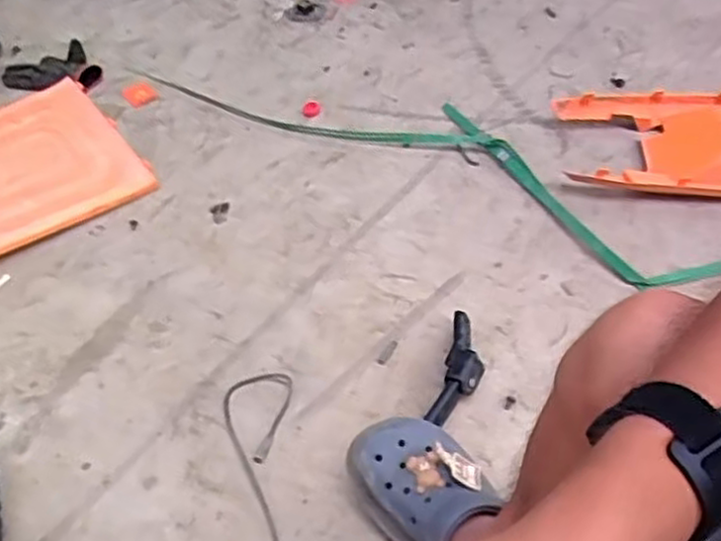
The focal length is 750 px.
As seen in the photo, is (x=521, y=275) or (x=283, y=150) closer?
(x=521, y=275)

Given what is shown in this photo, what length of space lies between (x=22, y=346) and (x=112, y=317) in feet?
0.386

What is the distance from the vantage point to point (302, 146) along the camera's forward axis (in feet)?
4.271

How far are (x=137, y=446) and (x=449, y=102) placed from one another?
2.629ft

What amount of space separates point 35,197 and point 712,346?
1135 mm

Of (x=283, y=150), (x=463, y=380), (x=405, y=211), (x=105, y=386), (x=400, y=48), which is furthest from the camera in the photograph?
(x=400, y=48)

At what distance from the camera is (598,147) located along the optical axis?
123.0 cm

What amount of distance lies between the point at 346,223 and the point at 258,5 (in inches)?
30.68

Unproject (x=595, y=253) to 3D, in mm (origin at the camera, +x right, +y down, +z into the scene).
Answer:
(336, -24, 1042)

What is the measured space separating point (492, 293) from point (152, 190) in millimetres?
586

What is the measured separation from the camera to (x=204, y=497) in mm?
847

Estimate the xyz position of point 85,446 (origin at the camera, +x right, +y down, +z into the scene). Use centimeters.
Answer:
(-32.4, 21.0, 91.4)

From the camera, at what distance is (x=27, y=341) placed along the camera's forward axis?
3.434 ft

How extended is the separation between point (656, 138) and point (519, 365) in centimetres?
54.5

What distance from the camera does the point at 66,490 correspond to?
0.875 metres

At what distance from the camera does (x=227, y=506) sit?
0.834m

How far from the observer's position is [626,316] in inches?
15.12

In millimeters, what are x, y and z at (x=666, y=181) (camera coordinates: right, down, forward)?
(463, -134, 1098)

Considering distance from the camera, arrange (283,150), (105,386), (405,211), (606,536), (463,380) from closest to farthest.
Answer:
(606,536)
(463,380)
(105,386)
(405,211)
(283,150)

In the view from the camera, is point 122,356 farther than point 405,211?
No

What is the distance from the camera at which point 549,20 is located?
1584 millimetres

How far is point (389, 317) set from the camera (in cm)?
100.4
